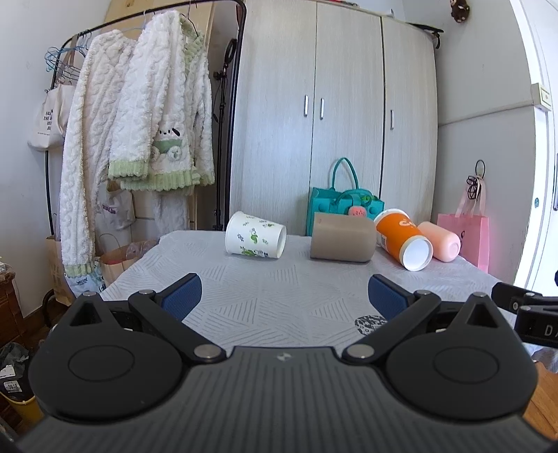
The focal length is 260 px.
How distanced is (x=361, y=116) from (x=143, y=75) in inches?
35.91

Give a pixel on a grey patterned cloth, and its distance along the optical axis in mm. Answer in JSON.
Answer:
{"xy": [264, 299], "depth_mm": 278}

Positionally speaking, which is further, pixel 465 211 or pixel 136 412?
pixel 465 211

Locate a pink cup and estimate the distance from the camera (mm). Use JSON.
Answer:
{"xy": [439, 240], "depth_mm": 429}

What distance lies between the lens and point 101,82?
65.9 centimetres

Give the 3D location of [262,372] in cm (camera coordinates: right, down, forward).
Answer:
(-0.4, 3.6, 5.2)

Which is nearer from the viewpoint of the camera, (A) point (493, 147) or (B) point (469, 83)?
(A) point (493, 147)

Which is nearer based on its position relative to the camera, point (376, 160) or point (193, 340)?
point (193, 340)

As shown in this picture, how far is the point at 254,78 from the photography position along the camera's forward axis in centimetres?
100.2

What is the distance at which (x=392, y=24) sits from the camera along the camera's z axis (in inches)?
39.54

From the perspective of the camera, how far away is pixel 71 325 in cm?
6.2

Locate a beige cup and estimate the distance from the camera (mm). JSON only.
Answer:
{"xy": [343, 238], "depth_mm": 391}

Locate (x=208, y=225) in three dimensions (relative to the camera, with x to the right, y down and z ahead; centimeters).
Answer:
(-37.6, 4.9, 131.4)

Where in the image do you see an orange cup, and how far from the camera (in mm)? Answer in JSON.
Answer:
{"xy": [402, 240], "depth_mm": 396}

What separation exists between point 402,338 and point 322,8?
1382 mm

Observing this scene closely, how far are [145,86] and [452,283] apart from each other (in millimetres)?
826

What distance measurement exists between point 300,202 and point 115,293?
3.098 ft

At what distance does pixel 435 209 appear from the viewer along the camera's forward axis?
1217mm

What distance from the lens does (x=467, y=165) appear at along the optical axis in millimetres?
957

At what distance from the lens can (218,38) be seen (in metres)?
1.154

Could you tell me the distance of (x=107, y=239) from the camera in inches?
45.76
